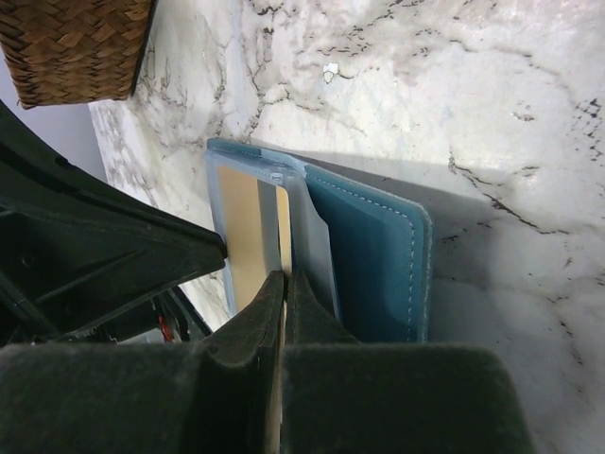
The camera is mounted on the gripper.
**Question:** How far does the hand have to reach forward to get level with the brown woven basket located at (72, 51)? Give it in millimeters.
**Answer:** Around 153 millimetres forward.

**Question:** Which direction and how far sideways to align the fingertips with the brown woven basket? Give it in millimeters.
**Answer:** Roughly 139 millimetres left for the brown woven basket.

